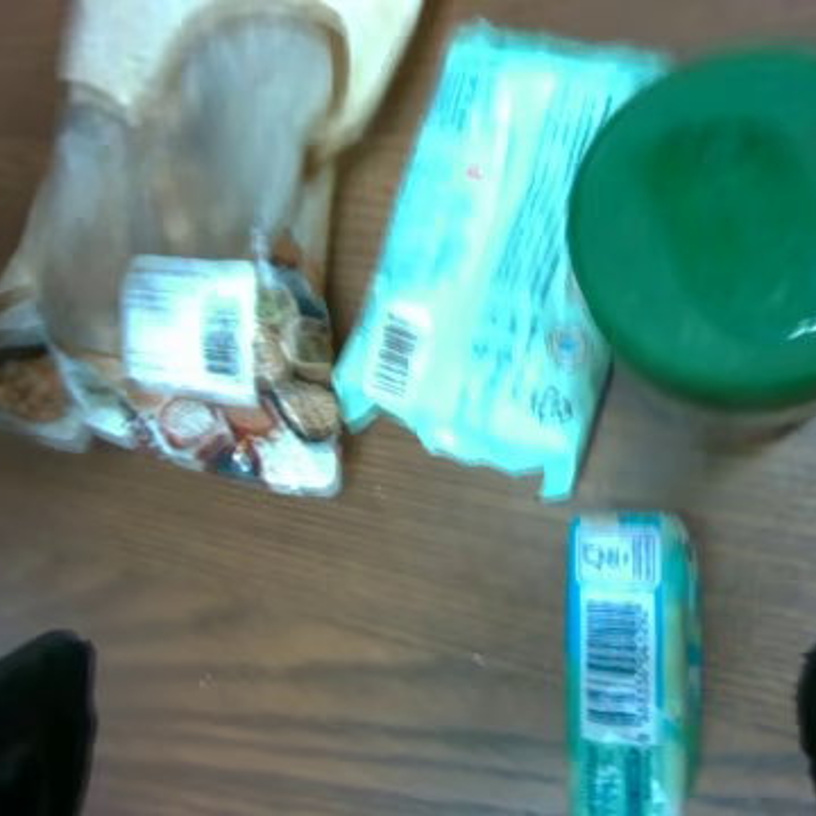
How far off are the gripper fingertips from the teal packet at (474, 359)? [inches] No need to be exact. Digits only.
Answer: 5
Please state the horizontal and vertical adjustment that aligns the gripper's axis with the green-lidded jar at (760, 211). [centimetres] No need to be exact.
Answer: right: 5, up: 5
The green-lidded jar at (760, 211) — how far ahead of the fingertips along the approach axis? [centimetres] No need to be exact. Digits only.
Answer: 6
